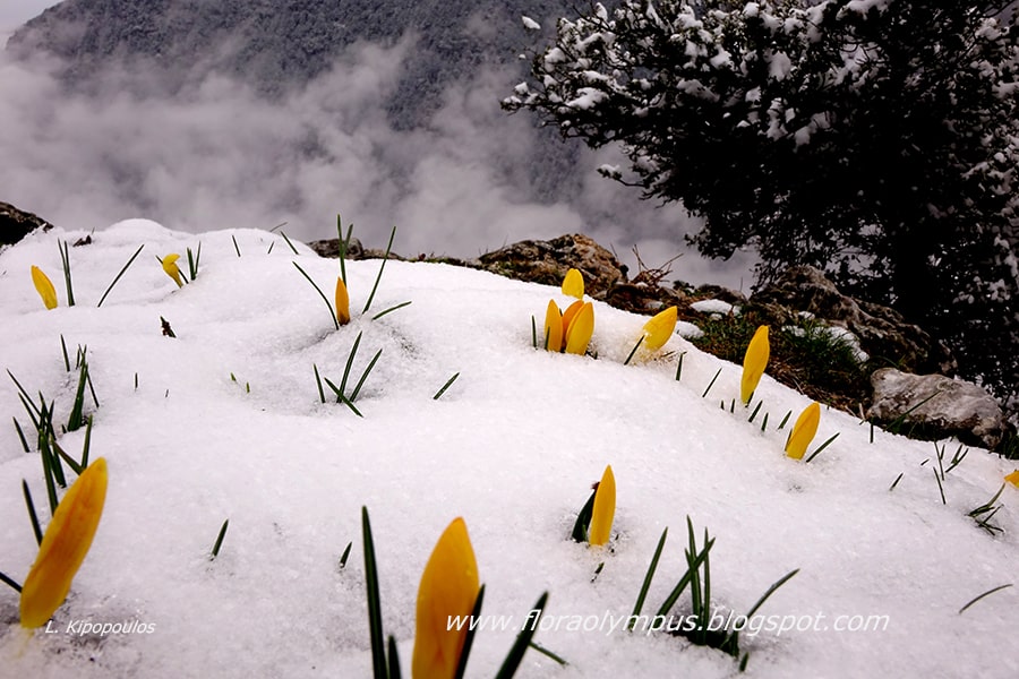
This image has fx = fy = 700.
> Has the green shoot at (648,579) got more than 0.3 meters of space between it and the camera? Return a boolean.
false
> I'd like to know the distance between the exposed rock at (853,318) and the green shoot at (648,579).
0.917 meters
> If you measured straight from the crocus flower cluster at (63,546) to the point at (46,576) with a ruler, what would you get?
0.009 meters
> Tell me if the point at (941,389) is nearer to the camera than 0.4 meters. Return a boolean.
false
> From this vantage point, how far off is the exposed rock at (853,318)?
1.006 meters
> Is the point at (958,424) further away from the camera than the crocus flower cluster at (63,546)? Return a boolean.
true
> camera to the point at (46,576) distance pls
0.175 meters
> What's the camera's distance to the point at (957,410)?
0.675 meters
